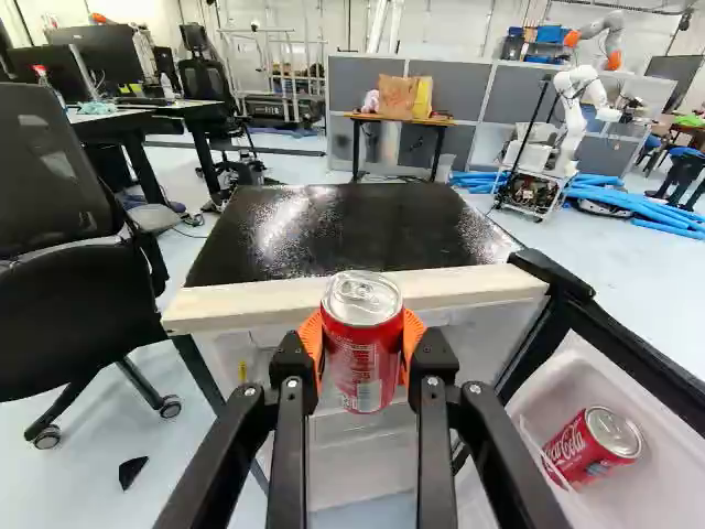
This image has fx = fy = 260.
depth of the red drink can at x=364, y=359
It's about 16.9cm away.
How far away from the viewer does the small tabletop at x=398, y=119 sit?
234.4cm from the camera.
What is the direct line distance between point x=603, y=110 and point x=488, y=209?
About 109.7cm, straight-line.
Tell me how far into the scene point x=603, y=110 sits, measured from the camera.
It's about 201.7cm away.
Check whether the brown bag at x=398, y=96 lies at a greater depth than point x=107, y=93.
yes
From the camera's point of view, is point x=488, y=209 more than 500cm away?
no
